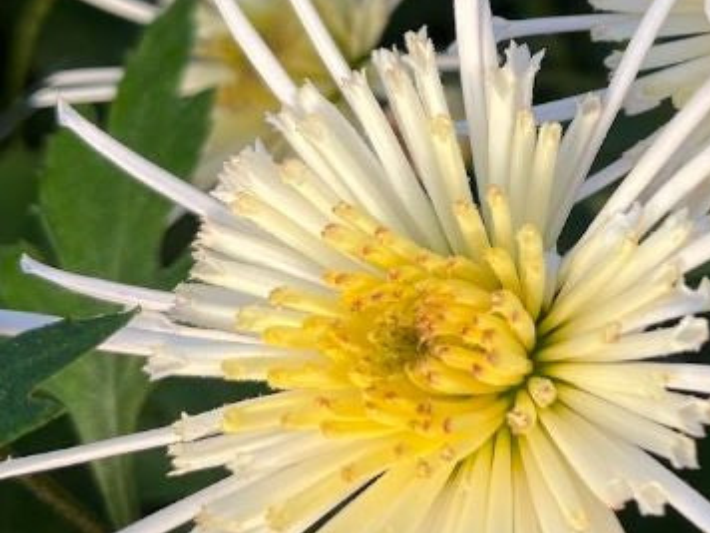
The actual distance between the narrow white ray petal at (641, 48) and the yellow disc florets at (401, 344) is close to 3.5 cm.
From one end to the other, the yellow disc florets at (401, 344) is roughly 2.8 cm.
Seen from the camera, the yellow disc florets at (401, 344) lies at a depth of 23.8 cm.
